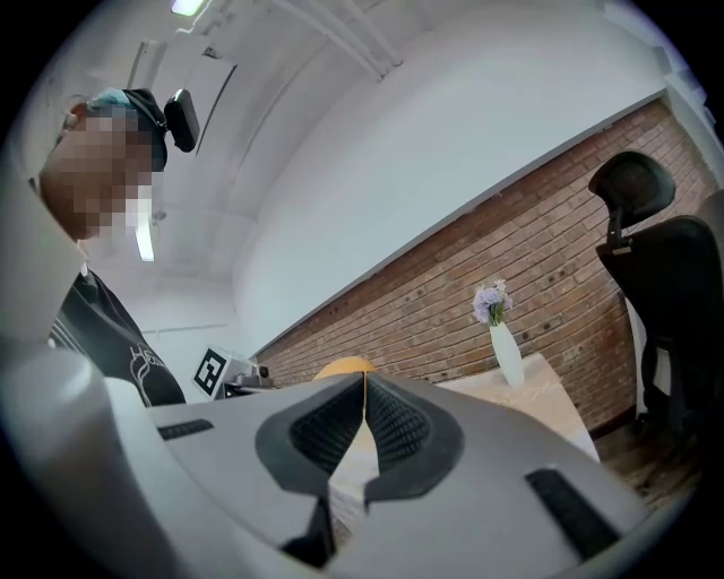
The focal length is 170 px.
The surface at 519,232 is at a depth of 61 centimetres.
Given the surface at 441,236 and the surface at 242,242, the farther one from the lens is the surface at 242,242.
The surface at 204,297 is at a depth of 260 centimetres.
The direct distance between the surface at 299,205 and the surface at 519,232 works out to 162 centimetres.
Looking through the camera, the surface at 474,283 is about 75 centimetres away.
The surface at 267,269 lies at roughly 183 centimetres from the camera.
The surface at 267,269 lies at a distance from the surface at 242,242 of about 126 centimetres.
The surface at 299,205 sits 142 centimetres from the camera.
